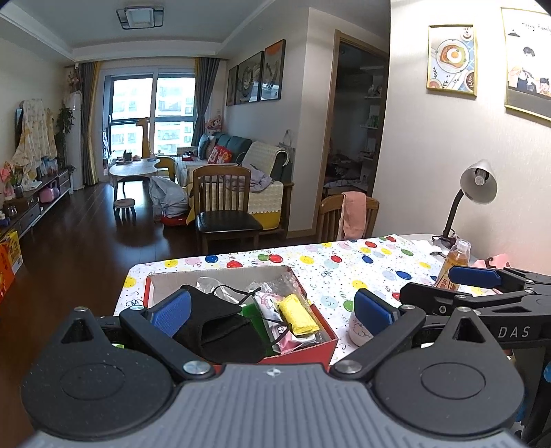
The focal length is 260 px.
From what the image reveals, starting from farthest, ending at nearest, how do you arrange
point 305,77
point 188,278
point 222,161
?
point 222,161 > point 305,77 > point 188,278

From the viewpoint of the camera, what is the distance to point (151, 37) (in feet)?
9.156

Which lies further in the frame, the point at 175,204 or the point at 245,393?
the point at 175,204

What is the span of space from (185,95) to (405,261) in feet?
15.521

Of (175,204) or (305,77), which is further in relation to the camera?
(175,204)

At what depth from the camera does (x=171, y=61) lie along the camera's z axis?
139.28 inches

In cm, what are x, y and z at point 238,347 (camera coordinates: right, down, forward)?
(-4.3, 14.6, 29.8)

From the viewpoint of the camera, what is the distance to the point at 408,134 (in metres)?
1.153

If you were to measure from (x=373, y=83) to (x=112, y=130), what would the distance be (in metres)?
4.426

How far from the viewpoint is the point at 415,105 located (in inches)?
42.04

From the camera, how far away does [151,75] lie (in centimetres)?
370.3

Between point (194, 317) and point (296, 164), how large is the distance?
211.1 cm

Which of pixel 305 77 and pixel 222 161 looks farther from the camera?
pixel 222 161

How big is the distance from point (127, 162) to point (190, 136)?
153.7 centimetres

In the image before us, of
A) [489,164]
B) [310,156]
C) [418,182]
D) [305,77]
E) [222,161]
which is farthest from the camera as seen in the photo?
[222,161]

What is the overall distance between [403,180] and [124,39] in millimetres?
4209

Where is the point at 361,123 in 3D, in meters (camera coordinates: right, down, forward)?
(1.300, -1.561, 3.421)

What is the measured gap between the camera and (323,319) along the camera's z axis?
367mm

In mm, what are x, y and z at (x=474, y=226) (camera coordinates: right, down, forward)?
(879, -15, 876)

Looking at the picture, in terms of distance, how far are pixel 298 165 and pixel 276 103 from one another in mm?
755

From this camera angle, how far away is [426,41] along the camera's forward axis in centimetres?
88.0

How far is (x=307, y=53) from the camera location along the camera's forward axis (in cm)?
186.6

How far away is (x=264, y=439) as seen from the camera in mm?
36
